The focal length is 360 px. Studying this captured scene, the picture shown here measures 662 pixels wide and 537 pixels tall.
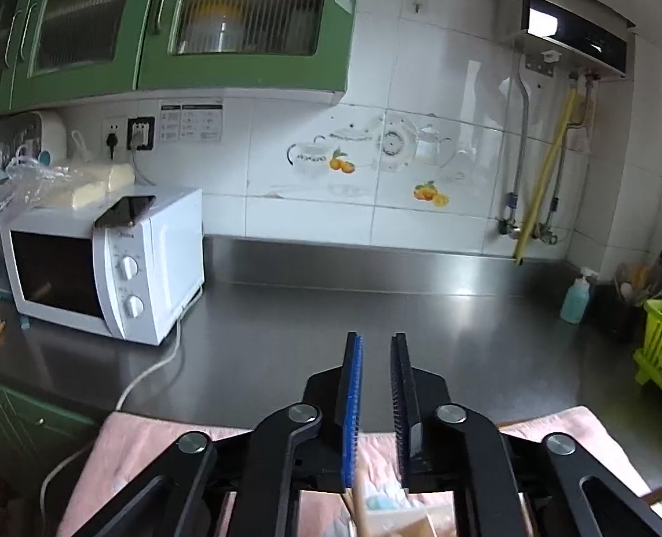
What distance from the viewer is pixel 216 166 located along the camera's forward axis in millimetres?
861

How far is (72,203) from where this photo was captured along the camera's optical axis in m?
0.558

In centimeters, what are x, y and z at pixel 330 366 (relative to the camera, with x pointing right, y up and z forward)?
(-0.4, -18.3, 65.0)

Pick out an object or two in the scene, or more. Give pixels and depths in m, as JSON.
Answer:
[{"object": "steel table", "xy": [373, 331], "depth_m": 0.778}, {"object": "pink cloth", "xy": [141, 441], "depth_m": 0.407}, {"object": "white microwave", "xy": [106, 267], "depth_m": 0.543}]

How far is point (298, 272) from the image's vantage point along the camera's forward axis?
954 millimetres

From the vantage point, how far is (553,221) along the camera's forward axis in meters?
0.922

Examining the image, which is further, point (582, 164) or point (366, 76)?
point (582, 164)

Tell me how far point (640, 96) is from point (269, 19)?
3.255 ft

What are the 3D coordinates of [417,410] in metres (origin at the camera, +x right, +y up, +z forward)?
(0.021, -0.036, 0.082)

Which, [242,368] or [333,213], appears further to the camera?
[333,213]

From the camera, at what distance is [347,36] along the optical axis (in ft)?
1.566

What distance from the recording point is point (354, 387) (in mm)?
95

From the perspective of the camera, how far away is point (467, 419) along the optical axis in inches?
2.97

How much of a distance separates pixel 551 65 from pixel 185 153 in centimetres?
104.1

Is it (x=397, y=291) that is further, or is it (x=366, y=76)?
(x=397, y=291)

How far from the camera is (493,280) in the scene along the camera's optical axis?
98.5 centimetres

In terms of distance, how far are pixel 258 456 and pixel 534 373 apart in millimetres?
740

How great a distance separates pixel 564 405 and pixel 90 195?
40.26 inches
